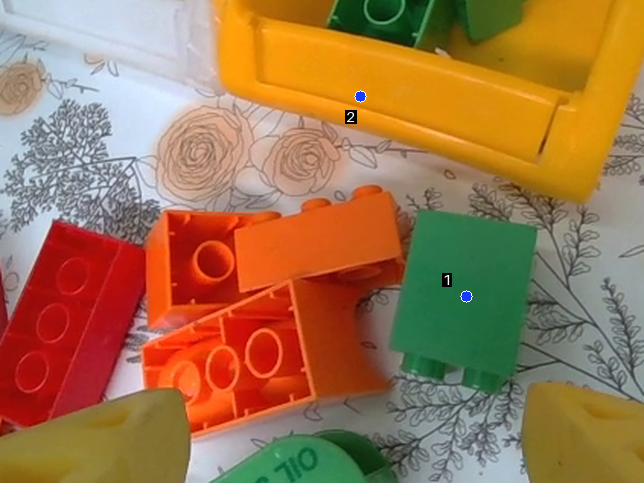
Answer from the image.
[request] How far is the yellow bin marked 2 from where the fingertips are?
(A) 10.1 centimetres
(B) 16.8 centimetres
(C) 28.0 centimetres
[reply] (A) 10.1 centimetres
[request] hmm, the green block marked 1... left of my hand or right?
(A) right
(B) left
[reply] (A) right
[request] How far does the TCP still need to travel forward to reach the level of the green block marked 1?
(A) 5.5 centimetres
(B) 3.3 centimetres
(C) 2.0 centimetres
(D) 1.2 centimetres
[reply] (A) 5.5 centimetres
